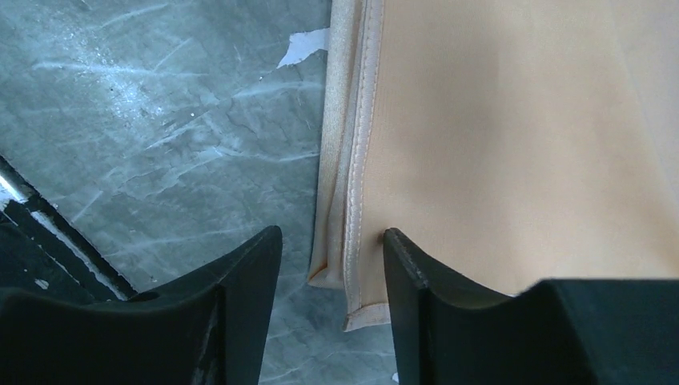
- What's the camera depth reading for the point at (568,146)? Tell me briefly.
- Around 0.168 m.
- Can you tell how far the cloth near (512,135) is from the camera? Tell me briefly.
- Close to 0.159 m.
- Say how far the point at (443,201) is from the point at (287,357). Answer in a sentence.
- I'd say 0.110 m.
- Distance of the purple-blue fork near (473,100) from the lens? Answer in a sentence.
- I can't see the purple-blue fork here.
